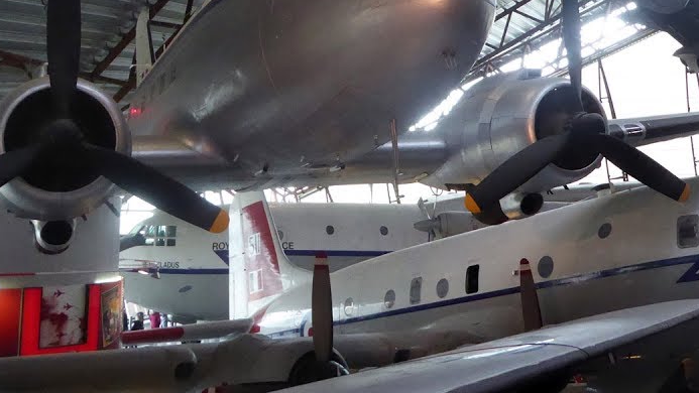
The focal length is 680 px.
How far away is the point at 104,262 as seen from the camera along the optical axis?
1085 centimetres

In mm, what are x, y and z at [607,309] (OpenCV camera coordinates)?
(3454, 1517, 8738)

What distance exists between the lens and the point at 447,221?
16.0m

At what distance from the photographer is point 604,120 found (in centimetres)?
799

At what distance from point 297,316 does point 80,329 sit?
142 inches

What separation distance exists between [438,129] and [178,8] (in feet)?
31.9

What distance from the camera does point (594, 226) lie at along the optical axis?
9.14 meters

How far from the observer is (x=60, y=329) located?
10.3m

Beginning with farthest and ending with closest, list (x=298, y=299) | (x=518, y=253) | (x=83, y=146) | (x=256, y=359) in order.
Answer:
(x=298, y=299)
(x=518, y=253)
(x=256, y=359)
(x=83, y=146)

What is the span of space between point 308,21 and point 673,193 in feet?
17.0

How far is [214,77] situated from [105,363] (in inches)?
130

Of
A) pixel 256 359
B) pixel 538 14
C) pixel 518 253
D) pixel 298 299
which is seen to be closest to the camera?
pixel 256 359

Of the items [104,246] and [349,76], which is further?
[104,246]

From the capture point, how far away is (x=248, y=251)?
15.9m

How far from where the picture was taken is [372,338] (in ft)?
29.4

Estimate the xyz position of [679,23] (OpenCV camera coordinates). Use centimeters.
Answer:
(745, -391, 1454)

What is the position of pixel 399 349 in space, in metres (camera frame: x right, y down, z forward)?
(0.68, 2.00, 8.90)

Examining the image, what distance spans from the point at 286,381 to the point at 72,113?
3.53 m

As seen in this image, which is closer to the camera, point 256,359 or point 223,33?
point 223,33

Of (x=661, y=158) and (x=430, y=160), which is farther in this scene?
(x=661, y=158)

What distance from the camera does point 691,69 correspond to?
1520 cm

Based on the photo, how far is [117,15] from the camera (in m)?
15.3

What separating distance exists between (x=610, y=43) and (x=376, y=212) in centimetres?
1111
